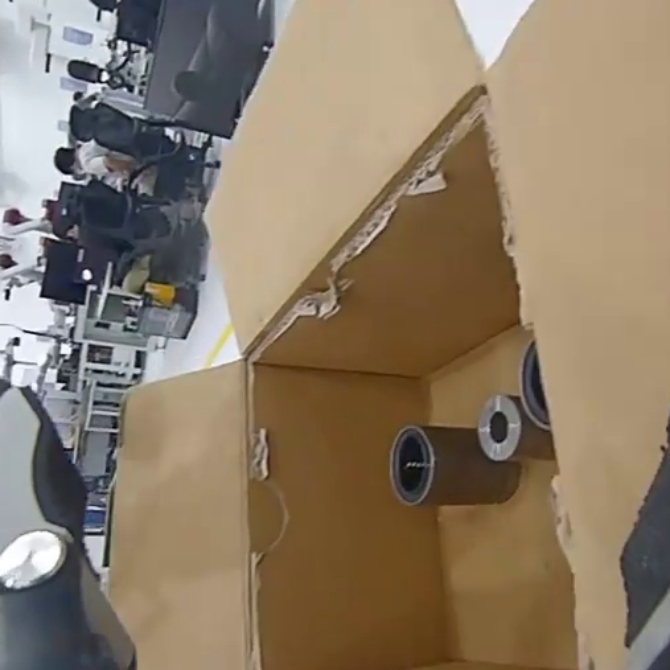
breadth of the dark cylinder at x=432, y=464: 0.048 m
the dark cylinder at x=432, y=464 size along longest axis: 0.082 m
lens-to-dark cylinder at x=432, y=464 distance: 0.385 m
